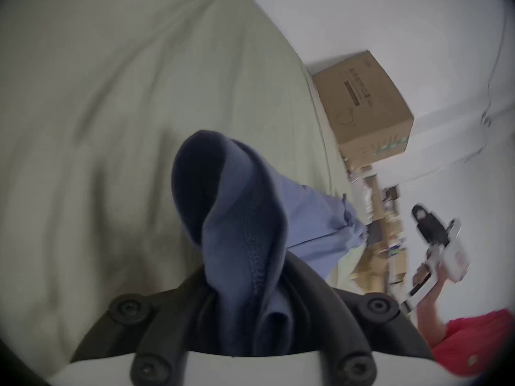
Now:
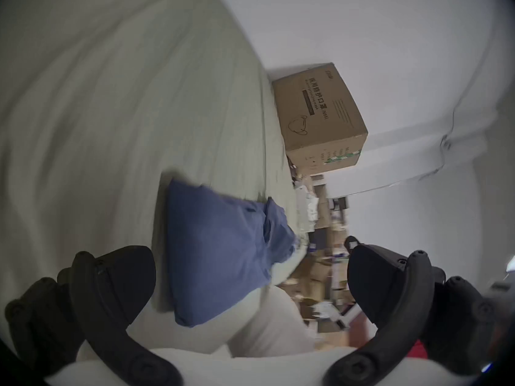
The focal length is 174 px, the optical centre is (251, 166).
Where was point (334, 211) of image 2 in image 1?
[387, 202]
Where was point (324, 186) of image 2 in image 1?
[375, 176]
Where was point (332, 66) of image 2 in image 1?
[368, 54]
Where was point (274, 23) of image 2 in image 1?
[304, 18]
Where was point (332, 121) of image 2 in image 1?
[378, 109]
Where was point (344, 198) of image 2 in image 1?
[395, 188]
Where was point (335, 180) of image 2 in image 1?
[385, 170]
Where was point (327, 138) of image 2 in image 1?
[376, 127]
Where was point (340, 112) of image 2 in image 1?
[384, 100]
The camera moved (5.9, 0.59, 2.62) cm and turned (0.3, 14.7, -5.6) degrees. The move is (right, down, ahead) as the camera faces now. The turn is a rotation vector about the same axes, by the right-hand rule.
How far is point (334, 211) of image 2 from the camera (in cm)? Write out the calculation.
In image 1: (387, 202)
Lens distortion: too large to triangulate
Depth ≈ 298.4 cm
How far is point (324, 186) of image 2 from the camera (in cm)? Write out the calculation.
In image 1: (375, 176)
Lens distortion: too large to triangulate
Depth ≈ 194.0 cm
